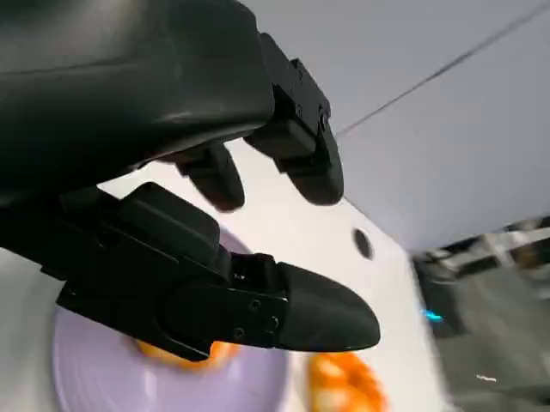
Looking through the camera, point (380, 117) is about 0.435 meters away.
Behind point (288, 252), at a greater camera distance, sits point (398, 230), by 0.197 meters.
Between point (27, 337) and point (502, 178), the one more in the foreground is point (27, 337).
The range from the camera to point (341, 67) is 0.393 meters.
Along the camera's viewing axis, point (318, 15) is 0.354 meters out.
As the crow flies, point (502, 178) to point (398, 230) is 0.185 meters.
